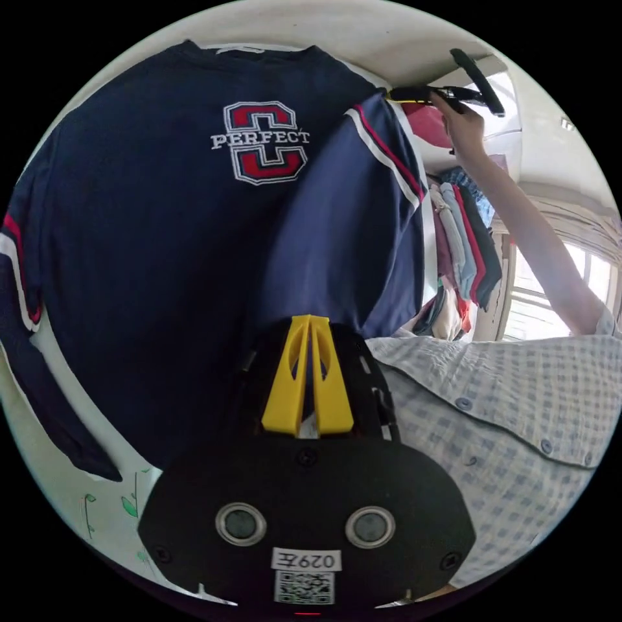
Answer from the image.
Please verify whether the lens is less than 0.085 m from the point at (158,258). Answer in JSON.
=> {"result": false}
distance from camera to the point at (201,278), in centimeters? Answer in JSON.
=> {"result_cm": 14.8}
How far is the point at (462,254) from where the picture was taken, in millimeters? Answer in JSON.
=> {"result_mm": 385}
